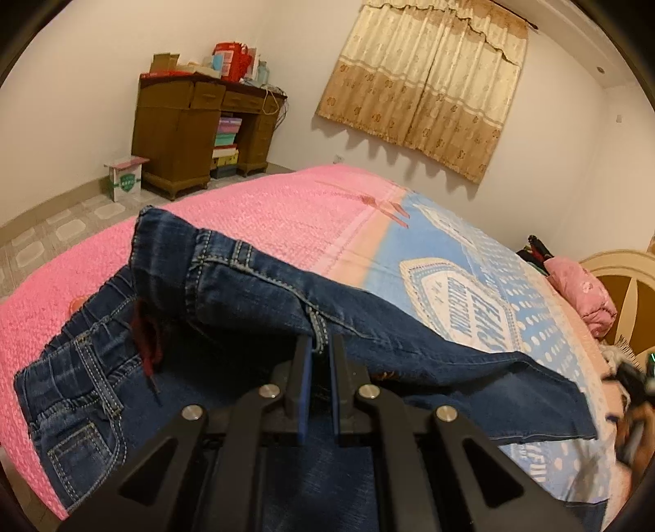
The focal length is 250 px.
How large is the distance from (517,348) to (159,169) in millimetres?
1786

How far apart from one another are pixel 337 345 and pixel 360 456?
89mm

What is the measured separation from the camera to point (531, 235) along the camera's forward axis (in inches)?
57.98

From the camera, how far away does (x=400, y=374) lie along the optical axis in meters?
0.15

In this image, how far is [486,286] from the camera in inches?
20.38

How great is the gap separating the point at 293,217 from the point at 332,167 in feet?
2.28

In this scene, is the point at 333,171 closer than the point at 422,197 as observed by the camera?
Yes

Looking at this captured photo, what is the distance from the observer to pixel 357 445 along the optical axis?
0.207ft

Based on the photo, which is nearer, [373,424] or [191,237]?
[373,424]

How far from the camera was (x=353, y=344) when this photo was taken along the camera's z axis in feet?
0.46

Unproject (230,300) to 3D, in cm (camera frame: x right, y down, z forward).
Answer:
(-4.4, 1.1, 11.5)

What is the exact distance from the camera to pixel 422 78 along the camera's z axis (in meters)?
1.33

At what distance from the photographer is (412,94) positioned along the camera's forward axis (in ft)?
4.68

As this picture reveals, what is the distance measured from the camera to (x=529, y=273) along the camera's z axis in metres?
0.93

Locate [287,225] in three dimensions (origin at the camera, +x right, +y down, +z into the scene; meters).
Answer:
(-0.048, -0.076, 0.354)

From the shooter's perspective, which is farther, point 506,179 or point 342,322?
point 506,179

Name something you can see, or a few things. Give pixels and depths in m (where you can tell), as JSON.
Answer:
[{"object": "wooden desk", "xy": [193, 135], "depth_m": 1.135}, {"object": "pink cover", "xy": [266, 205], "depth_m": 0.381}, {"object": "curtain", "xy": [422, 82], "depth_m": 1.347}, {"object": "headboard", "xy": [626, 282]}]
